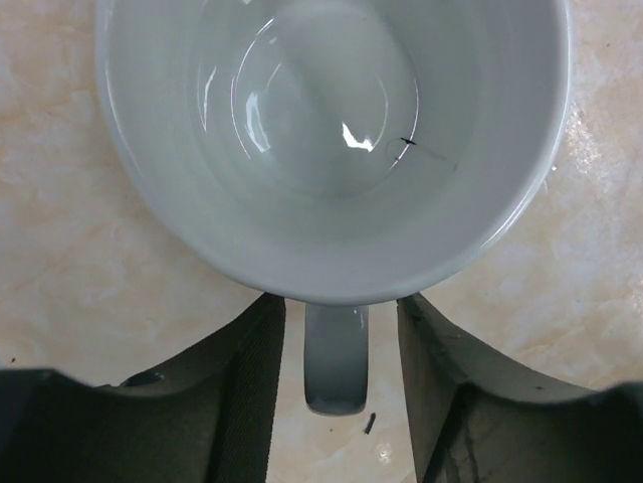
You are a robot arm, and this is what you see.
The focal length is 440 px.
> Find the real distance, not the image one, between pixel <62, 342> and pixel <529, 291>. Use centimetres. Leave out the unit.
20.9
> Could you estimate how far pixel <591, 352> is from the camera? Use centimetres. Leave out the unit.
19.8
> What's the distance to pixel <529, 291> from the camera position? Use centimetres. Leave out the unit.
19.1
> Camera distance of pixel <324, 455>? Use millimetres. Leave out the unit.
211
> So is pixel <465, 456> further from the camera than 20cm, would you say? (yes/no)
no
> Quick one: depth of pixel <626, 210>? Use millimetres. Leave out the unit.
182
